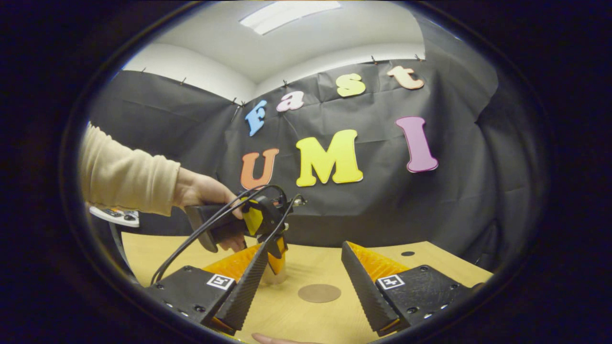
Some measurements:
the surface at (194, 164) observed depth: 949 mm
the surface at (336, 236) range from camera: 675 mm
depth at the surface at (399, 269): 74 mm
the surface at (227, 175) camera distance: 1117 mm
the surface at (258, 117) observed depth: 1196 mm
Distance (the surface at (227, 175), the surface at (362, 223)): 1049 mm
